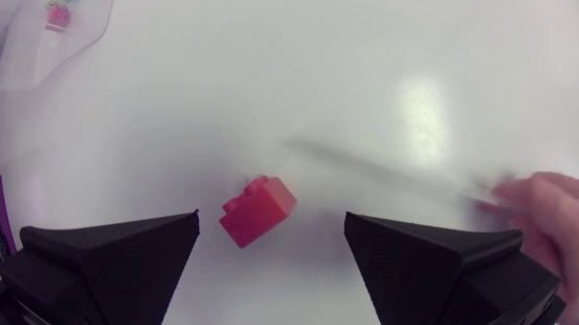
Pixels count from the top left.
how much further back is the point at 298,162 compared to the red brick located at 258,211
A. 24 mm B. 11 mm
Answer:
A.
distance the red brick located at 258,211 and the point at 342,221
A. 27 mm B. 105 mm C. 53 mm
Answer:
C.
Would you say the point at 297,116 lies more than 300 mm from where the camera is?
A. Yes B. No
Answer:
B.
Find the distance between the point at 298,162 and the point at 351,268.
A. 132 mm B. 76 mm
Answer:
B.
